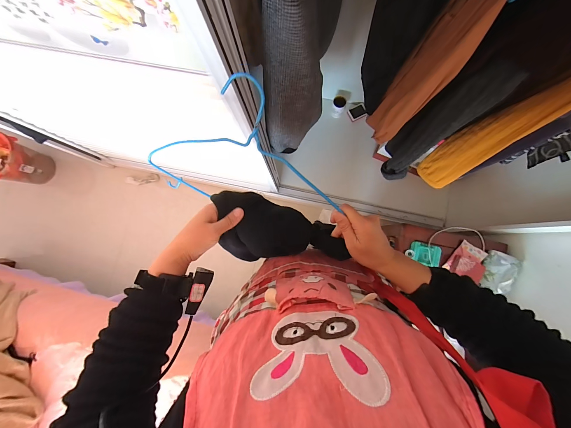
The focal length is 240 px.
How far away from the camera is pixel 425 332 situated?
278 mm

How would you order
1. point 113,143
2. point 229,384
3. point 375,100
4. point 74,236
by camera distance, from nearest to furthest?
point 229,384 < point 375,100 < point 113,143 < point 74,236

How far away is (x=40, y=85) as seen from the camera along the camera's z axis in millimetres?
956

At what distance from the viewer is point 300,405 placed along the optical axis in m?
0.201

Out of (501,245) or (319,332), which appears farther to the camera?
(501,245)

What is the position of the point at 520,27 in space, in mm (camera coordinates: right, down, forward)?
(341, -270, 353)

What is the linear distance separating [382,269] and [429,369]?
17.6cm

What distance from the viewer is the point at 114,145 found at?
1303 mm

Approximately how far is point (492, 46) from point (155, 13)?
1.667 ft

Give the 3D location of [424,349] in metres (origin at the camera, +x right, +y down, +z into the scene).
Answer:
(0.135, 0.132, 0.237)

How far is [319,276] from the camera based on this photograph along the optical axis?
0.387 m

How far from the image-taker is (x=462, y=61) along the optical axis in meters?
0.420

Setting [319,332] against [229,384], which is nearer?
[229,384]

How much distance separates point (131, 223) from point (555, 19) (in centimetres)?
174.7

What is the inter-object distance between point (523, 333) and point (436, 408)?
8.42 inches

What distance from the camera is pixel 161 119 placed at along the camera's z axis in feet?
4.574

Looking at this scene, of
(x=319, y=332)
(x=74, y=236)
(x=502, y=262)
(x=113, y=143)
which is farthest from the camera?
(x=74, y=236)

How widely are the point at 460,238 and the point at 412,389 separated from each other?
0.893m

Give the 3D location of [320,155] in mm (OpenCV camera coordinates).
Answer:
(217, -361, 1500)

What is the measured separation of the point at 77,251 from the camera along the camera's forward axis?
1442mm

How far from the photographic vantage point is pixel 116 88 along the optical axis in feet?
3.914

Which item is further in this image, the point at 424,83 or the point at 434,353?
the point at 424,83

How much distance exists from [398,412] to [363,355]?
0.049 m
